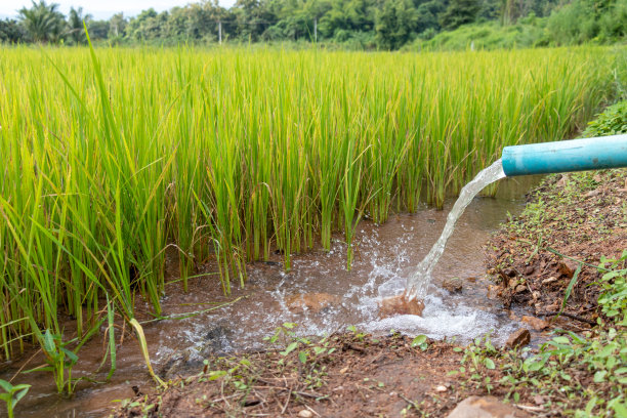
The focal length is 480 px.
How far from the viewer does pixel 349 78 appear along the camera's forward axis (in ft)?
11.7

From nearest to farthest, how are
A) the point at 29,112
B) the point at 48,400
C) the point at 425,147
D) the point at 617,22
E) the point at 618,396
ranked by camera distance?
the point at 618,396 < the point at 48,400 < the point at 29,112 < the point at 425,147 < the point at 617,22

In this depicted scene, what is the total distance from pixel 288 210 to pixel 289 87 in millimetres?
690

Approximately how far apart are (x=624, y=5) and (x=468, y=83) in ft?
32.6

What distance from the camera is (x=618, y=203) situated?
2510mm

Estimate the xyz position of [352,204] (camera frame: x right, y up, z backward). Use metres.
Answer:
(0.19, 0.02, -2.35)

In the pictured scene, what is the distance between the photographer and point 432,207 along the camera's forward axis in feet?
10.4

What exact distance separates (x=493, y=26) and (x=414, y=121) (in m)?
20.2

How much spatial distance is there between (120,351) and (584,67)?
5657 mm

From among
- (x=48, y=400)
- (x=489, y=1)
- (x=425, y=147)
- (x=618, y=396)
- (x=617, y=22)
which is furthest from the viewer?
(x=489, y=1)

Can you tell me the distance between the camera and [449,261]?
240 centimetres

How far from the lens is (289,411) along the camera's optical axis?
1229mm

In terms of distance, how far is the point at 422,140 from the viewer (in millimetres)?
3002

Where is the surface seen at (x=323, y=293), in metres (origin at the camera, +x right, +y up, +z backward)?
(0.04, -0.37, -2.09)

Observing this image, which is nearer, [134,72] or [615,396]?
[615,396]

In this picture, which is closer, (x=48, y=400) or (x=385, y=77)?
(x=48, y=400)

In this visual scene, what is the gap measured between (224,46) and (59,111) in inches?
178

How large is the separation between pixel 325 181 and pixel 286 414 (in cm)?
129

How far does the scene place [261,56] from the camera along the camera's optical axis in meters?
4.78

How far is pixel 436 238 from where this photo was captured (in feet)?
8.86

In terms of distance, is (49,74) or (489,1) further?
(489,1)

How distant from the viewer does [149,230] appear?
5.86ft

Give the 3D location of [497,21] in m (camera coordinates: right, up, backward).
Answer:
(8.37, 8.56, -21.81)
